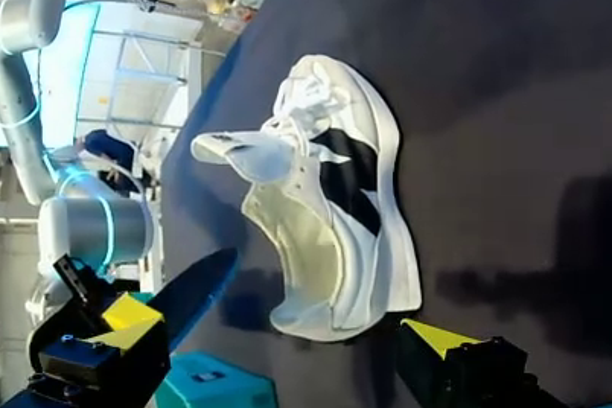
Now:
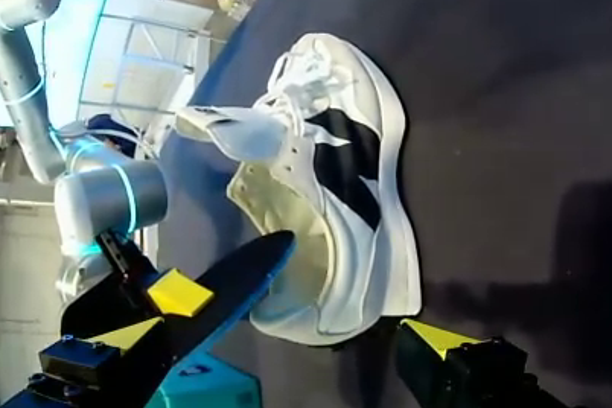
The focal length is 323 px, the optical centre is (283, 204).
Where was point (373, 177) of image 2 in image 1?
[373, 189]
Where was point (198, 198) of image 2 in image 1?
[200, 213]
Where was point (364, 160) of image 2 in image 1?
[364, 174]
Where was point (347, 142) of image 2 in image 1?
[348, 158]
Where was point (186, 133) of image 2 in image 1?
[202, 157]
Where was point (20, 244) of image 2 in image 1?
[21, 262]
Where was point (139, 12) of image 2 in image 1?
[130, 27]
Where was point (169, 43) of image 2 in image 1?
[161, 56]
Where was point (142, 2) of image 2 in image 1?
[133, 16]
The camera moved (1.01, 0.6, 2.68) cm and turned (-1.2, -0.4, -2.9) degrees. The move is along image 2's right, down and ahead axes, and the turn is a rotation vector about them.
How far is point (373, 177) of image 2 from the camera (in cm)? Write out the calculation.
Same point in image 1: (373, 189)
Lens distortion: small
Without the rotation = (373, 189) rotated by (1.2, 0.4, 2.9) degrees = (376, 187)
Parallax in y = 187 - 177 = 10 px
Pixels from centre = 187 - 204 = -17 px
Depth = (focal length * move down - pixels from centre * move ahead) / parallax = (323 * 0.6 - (-17) * 2.68) / 10 = (193.8 - (-45.56)) / 10 = 239.36 / 10 = 23.9 cm
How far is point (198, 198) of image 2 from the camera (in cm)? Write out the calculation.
Same point in image 1: (200, 213)
Lens distortion: small
Without the rotation = (200, 213) rotated by (1.2, 0.4, 2.9) degrees = (202, 202)
Parallax in x = 202 - 198 = 4 px, too small to triangulate
Estimated depth ~ 68.3 cm
